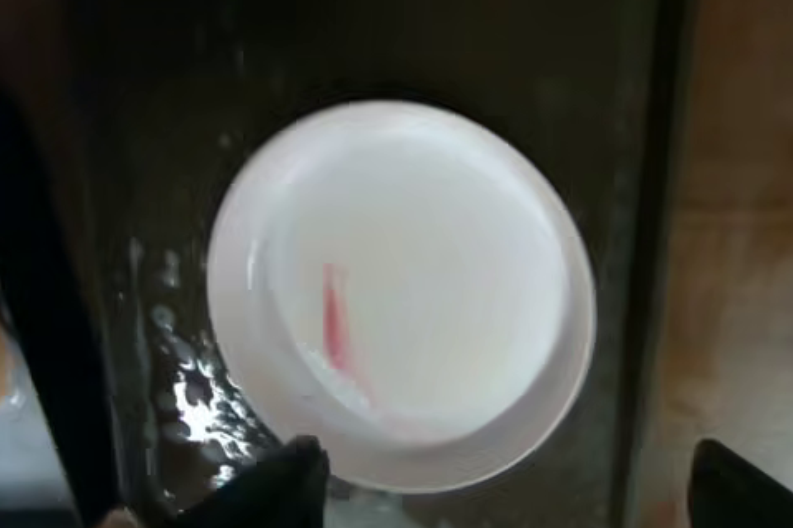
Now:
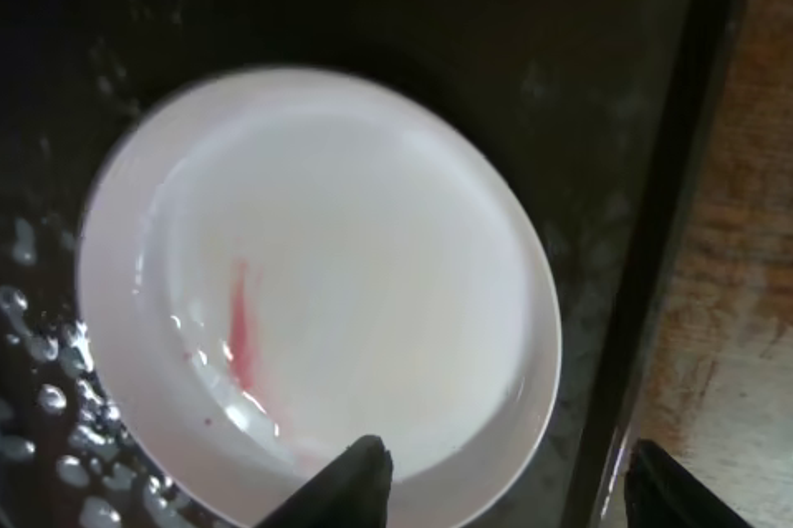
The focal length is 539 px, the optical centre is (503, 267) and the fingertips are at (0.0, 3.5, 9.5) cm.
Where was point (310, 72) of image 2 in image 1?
[376, 105]
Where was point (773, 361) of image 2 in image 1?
[772, 287]
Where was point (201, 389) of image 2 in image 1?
[304, 370]
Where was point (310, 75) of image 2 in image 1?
[376, 108]
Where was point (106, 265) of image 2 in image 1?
[232, 279]
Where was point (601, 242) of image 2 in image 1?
[615, 207]
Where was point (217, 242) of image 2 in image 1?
[311, 251]
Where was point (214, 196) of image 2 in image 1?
[307, 215]
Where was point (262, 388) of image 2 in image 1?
[353, 367]
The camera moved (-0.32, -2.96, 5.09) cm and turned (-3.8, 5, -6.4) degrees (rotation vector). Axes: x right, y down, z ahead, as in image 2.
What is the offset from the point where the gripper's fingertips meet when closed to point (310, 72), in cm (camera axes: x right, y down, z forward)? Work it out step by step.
Same point in image 1: (376, 105)
Lens distortion: small
With the camera's turn undone = (376, 105) rotated by (3.8, -5, 6.4) degrees = (344, 44)
Disparity in x = 344 - 310 = 34 px
Pixels from centre = 344 - 503 = -159 px
Depth = (focal length * move right - pixels from centre * move ahead) / disparity = (539 * (-0.32) - (-159) * 5.09) / 34 = (-172.48 - (-809.31)) / 34 = 636.83 / 34 = 18.7 cm
Right of the camera = (x - centre x) * depth / focal length = (310 - 503) * 18.7 / 539 = -6.7 cm
Down from the camera = (y - centre y) * depth / focal length = (72 - 267) * 18.7 / 539 = -6.8 cm
Offset = (right, down, depth) - fingertips = (-6.7, -6.8, 18.7) - (0.0, 3.5, 9.5) = (-6.7, -10.3, 9.2) cm
Would the fingertips close on that exact spot? no
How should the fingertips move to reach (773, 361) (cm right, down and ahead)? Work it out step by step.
Same point in image 1: (772, 287)
Lens distortion: small
With the camera's turn undone = (772, 287) rotated by (3.8, -5, 6.4) degrees = (713, 277)
Disparity in y = 277 - 361 = -84 px
Pixels from centre = 277 - 267 = 10 px
Depth = (focal length * move down - pixels from centre * move ahead) / disparity = (539 * (-2.96) - 10 * 5.09) / (-84) = (-1595.44 - 50.9) / (-84) = -1646.34 / (-84) = 19.6 cm
Right of the camera = (x - centre x) * depth / focal length = (773 - 503) * 19.6 / 539 = 9.8 cm
Down from the camera = (y - centre y) * depth / focal length = (361 - 267) * 19.6 / 539 = 3.4 cm
Offset = (right, down, depth) - fingertips = (9.8, 3.4, 19.6) - (0.0, 3.5, 9.5) = (9.8, -0.1, 10.1) cm
Would the fingertips close on that exact spot? no
